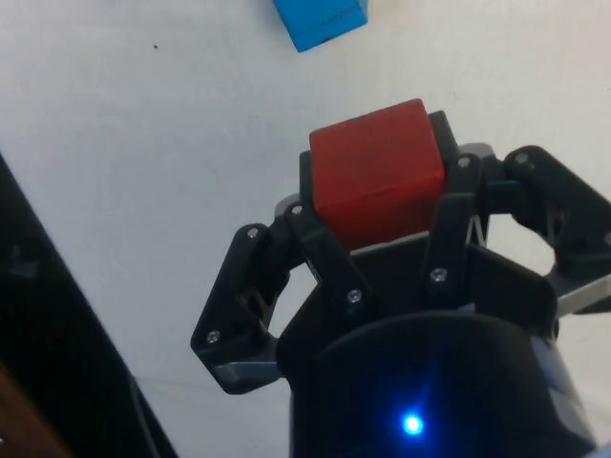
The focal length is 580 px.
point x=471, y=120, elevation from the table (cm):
0.0
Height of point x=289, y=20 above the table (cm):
4.9
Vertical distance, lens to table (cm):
41.9
